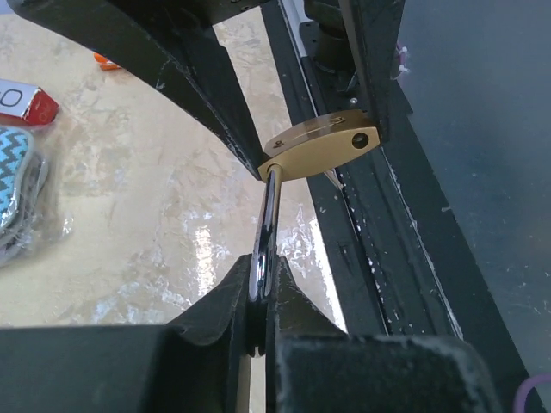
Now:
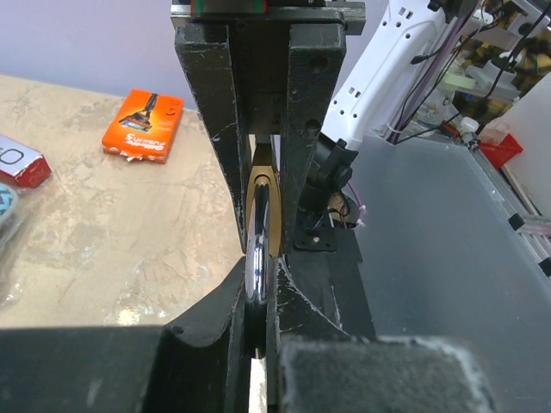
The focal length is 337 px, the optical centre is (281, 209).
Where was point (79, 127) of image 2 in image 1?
[69, 51]
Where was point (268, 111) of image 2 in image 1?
moved
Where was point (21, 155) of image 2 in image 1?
[20, 94]
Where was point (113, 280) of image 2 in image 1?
[151, 195]
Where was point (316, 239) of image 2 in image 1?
[353, 100]
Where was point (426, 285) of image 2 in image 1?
[495, 121]
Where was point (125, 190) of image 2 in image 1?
[136, 104]
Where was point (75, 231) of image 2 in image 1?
[101, 158]
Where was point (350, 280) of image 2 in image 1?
[402, 136]
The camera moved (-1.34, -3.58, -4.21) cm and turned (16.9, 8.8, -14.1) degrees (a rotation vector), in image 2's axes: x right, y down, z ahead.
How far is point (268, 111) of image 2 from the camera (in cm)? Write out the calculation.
Match in image 1: it moved, so can't triangulate
Depth by eye ≈ 18.2 cm
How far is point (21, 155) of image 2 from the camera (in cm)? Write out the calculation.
Match in image 1: (20, 94)
Lens distortion: small
Without the rotation = (20, 94) rotated by (-16.9, -8.8, 14.1) degrees = (-18, 121)
Disparity in x = -18 - 21 = -39 px
Pixels from centre = -18 - 281 = -299 px
Depth = (focal length · move right - pixels from centre · move ahead) / disparity = (337 · (-1.34) - (-299) · (-4.21)) / (-39) = (-451.58 - 1258.79) / (-39) = -1710.37 / (-39) = 43.9 cm
